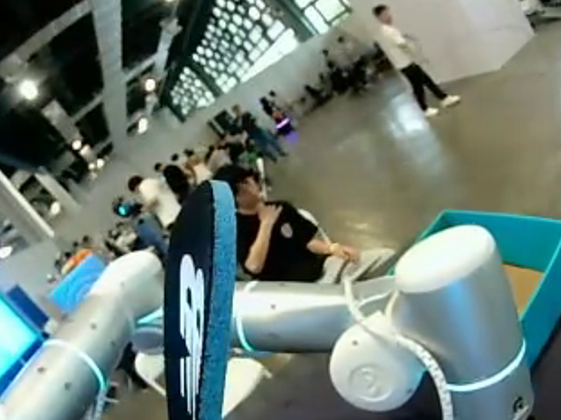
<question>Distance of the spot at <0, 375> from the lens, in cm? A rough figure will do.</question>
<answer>144 cm.</answer>
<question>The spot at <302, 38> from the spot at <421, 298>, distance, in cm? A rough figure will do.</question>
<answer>796 cm.</answer>
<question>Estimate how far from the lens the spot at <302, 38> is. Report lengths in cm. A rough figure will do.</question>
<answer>734 cm.</answer>
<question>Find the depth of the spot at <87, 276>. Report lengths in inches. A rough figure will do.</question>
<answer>114 in.</answer>
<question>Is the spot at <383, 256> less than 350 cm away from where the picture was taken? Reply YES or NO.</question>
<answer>YES.</answer>
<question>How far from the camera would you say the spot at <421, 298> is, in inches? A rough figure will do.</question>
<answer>11 in.</answer>
